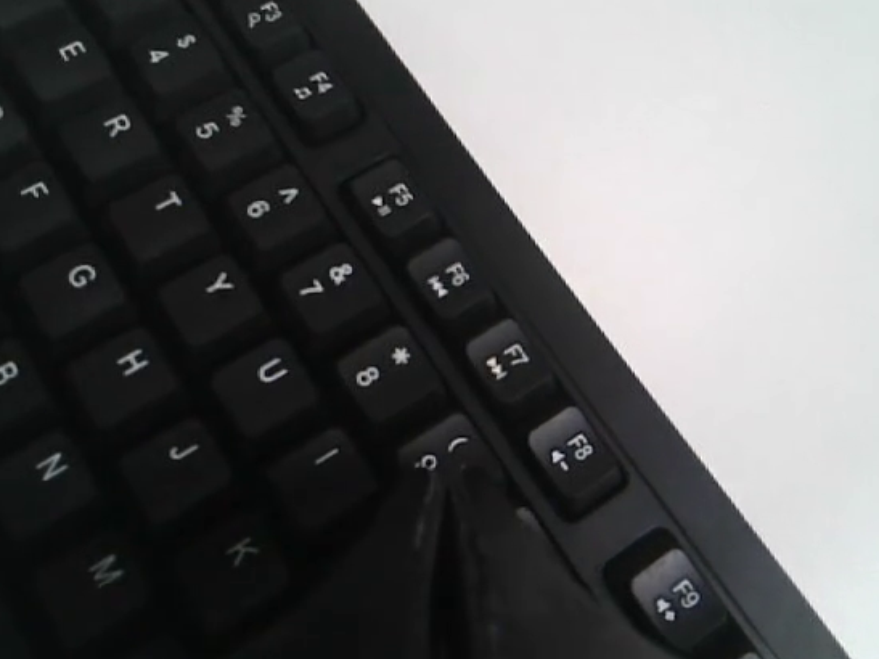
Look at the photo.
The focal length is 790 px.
In the wrist view, the vertical jog that puts the tool tip in line with the keyboard located at x=233, y=293 is 3.3 cm up.
The off-center distance of the keyboard located at x=233, y=293 from the gripper centerline is 3.7 cm to the left.
Measured along the approach axis, the fingertips are short of the keyboard located at x=233, y=293 by 3.7 cm.
